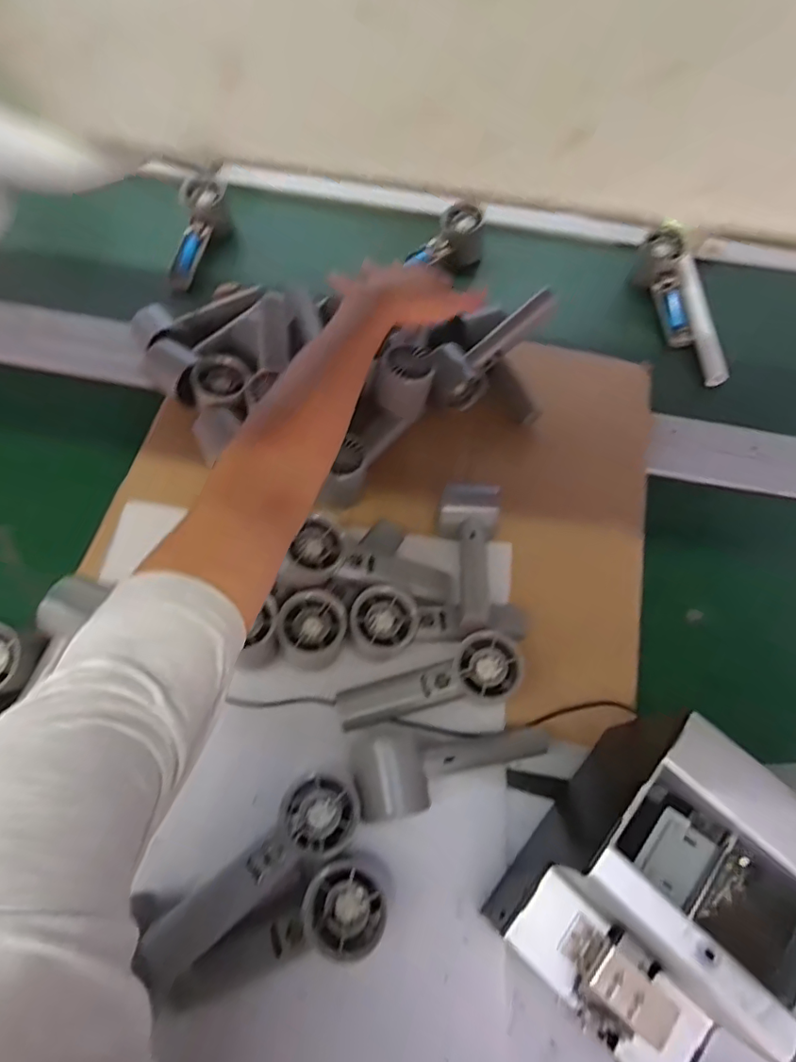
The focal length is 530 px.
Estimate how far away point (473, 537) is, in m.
0.47
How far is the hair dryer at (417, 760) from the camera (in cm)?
42.9
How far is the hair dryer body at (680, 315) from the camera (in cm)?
68.1
